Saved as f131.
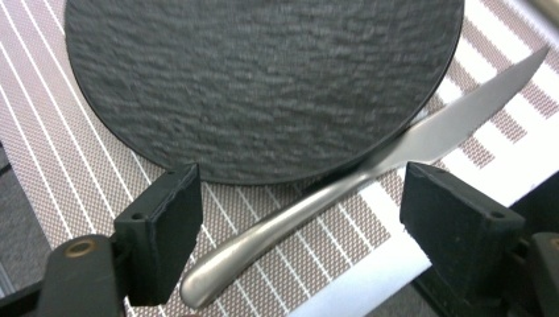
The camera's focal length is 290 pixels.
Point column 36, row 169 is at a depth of 16 centimetres.
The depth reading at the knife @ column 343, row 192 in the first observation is 15 centimetres.
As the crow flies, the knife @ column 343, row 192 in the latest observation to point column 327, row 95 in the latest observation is 5 centimetres.
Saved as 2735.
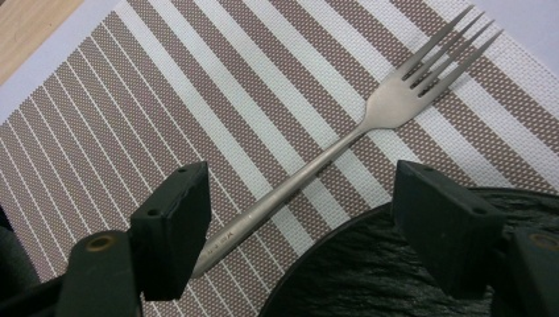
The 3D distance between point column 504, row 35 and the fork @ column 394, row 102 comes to 6 centimetres.
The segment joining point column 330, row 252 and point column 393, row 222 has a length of 3 centimetres.
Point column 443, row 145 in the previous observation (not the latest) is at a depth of 15 centimetres.
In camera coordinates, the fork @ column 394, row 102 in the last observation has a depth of 15 centimetres.
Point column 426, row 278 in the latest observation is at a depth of 13 centimetres.
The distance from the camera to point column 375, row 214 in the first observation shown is 15 centimetres.
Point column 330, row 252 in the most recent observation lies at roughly 13 centimetres from the camera.
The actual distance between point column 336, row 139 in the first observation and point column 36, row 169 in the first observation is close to 17 centimetres.
